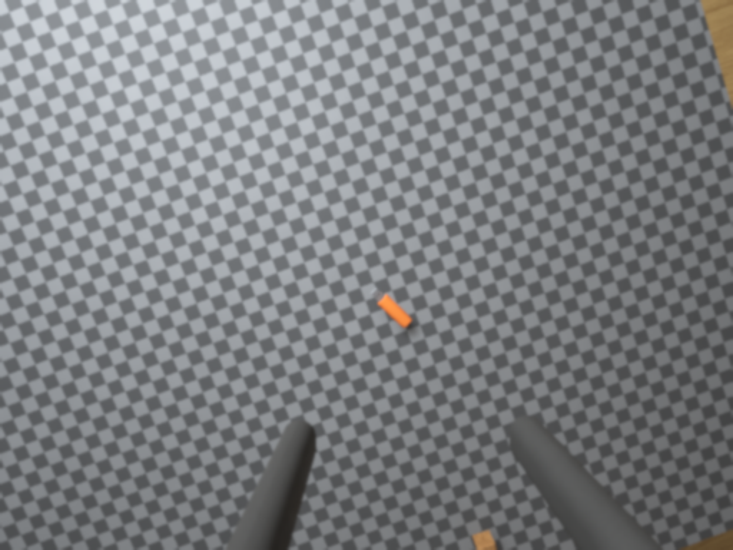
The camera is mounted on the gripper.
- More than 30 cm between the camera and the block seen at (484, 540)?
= yep
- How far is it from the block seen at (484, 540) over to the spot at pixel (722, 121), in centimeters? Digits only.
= 49.2
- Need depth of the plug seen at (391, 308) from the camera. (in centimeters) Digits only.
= 36.0
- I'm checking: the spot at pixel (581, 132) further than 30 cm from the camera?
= yep
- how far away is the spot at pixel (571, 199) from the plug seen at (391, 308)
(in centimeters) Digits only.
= 21.4
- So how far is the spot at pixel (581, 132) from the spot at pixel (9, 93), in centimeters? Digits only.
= 56.2
